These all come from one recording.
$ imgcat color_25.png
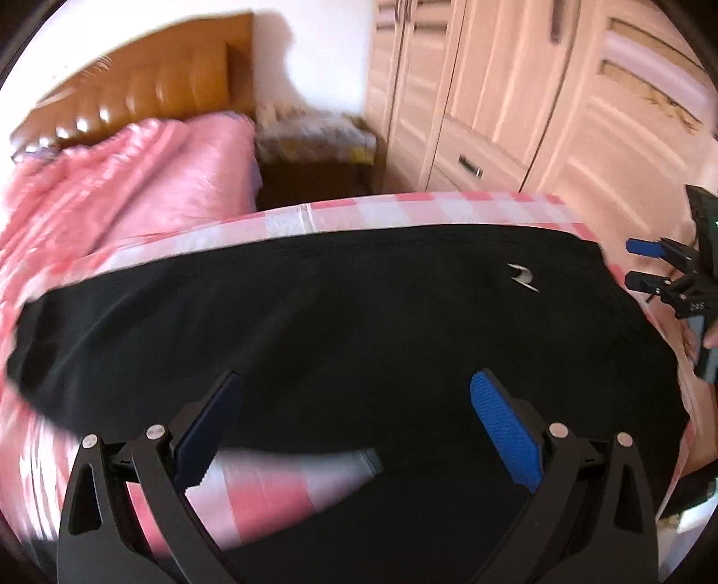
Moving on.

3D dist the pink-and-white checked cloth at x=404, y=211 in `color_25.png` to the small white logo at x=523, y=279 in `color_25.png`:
0.17m
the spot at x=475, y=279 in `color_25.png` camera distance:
0.27m
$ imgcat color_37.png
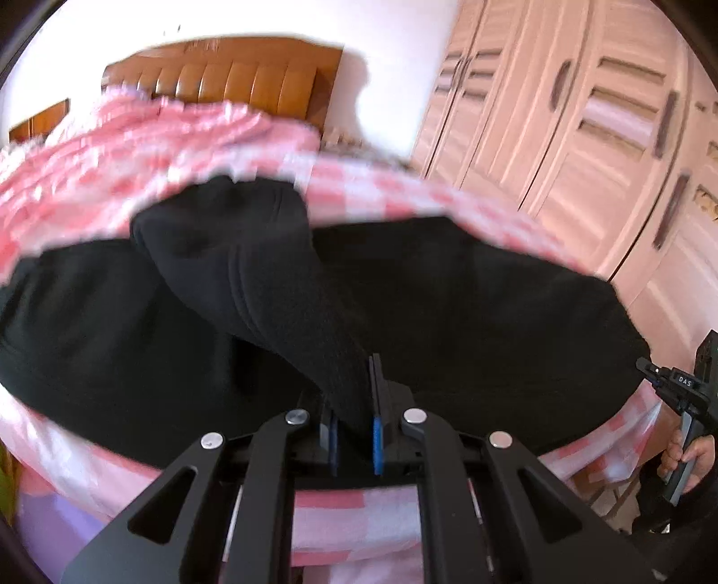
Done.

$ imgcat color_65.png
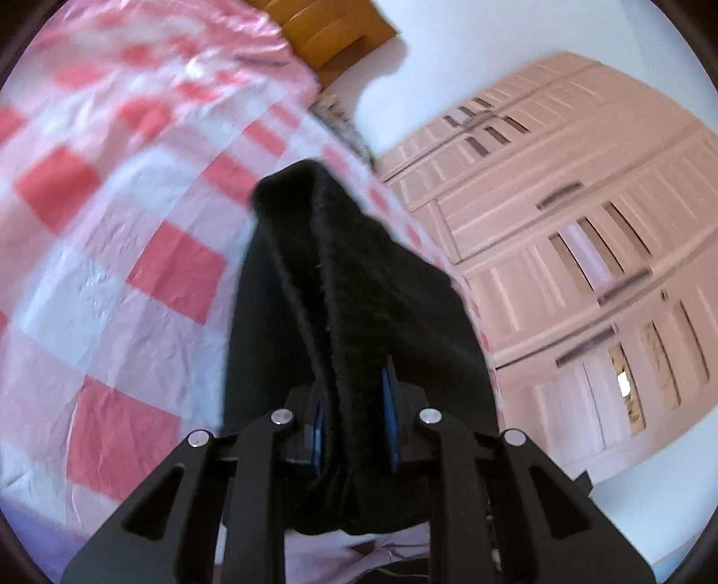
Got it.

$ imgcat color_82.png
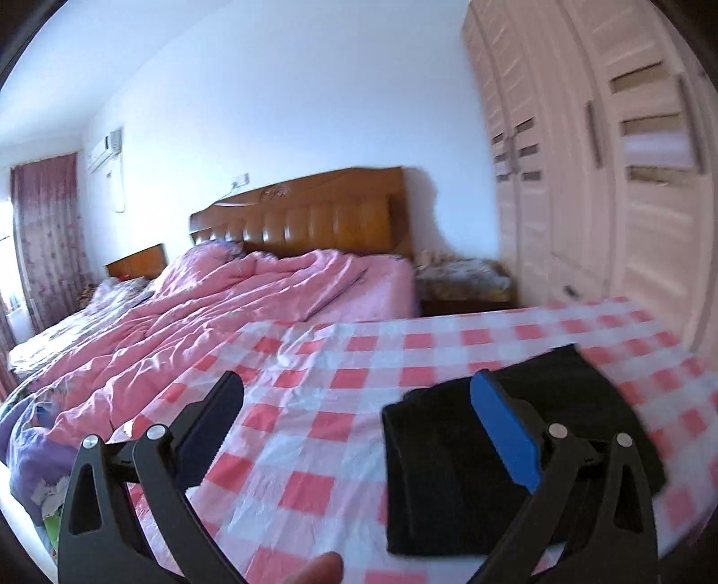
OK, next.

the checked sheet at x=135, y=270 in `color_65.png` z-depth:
0.12m
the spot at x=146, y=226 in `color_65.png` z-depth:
0.13m
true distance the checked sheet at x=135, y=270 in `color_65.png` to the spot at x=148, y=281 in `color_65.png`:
0.01m
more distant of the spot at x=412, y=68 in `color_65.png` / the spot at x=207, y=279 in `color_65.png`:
The spot at x=412, y=68 in `color_65.png`
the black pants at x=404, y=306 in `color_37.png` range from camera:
0.23m
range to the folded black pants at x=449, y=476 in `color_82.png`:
0.19m
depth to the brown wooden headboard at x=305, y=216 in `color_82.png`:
1.78m
